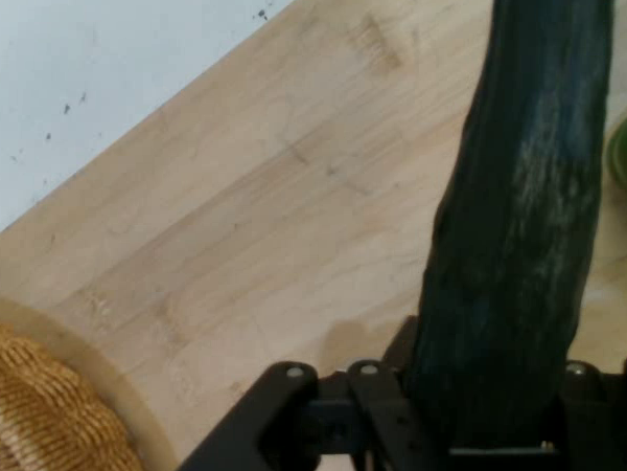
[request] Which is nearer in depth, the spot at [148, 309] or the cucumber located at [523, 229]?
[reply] cucumber located at [523, 229]
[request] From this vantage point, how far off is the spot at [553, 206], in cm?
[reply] 10.8
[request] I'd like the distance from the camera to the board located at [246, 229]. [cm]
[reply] 27.0
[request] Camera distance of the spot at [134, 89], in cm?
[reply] 29.9
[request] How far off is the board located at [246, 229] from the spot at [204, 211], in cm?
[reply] 2.1
